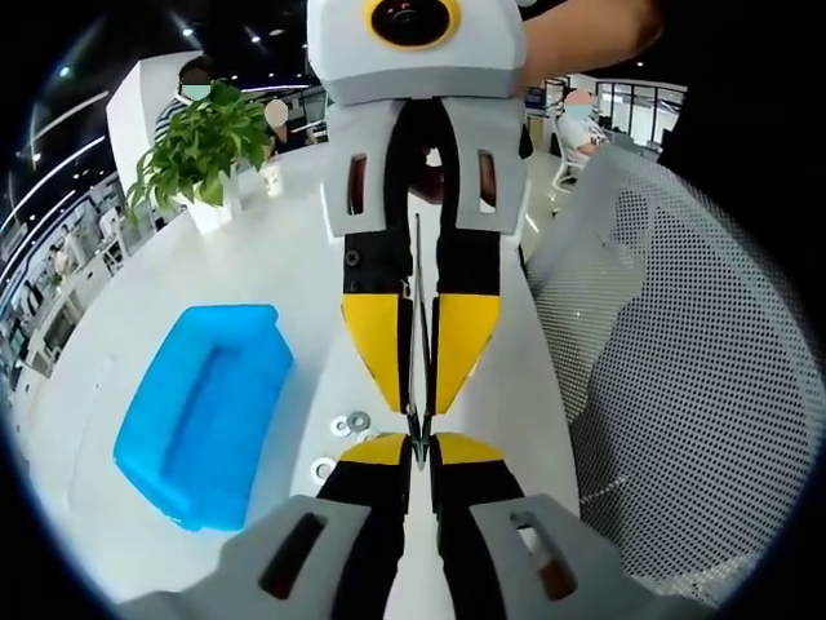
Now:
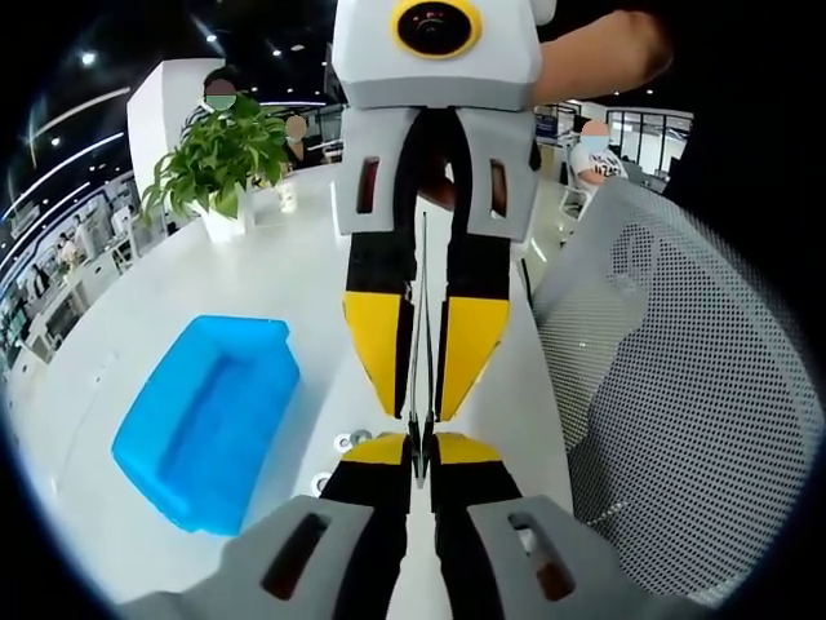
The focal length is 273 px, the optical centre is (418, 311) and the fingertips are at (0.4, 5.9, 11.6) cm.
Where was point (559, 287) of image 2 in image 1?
[554, 257]
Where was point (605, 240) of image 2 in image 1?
[600, 209]
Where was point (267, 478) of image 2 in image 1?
[267, 464]
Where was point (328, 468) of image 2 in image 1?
[326, 453]
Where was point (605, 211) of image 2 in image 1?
[599, 180]
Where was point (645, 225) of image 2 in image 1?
[641, 192]
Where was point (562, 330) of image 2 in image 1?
[558, 299]
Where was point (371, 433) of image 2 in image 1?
[368, 416]
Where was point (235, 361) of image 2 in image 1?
[227, 350]
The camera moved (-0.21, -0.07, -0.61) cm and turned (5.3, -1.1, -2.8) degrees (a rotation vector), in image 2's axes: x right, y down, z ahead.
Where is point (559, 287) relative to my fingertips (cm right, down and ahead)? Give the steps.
In image 1: (554, 257)
Lens distortion: small
Without the rotation = (554, 257) rotated by (-5.3, 1.1, 2.8) degrees = (561, 289)
Disparity in x = 561 − 559 = 2 px, too small to triangulate
Estimated depth ≈ 25.8 cm
Right of the camera ≈ 14.8 cm
Down from the camera ≈ -2.5 cm
Offset = (right, down, depth) − fingertips = (14.8, -2.5, 25.8) − (0.4, 5.9, 11.6) = (14.4, -8.4, 14.2) cm
Would closing now pinch that exact spot? no
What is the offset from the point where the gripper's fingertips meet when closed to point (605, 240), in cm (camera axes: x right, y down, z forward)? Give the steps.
In image 1: (600, 209)
Lens distortion: too large to triangulate
Estimated depth ≈ 20.1 cm
Right of the camera ≈ 17.2 cm
Down from the camera ≈ -6.5 cm
Offset = (right, down, depth) − fingertips = (17.2, -6.5, 20.1) − (0.4, 5.9, 11.6) = (16.8, -12.4, 8.5) cm
Would closing now pinch that exact spot? no
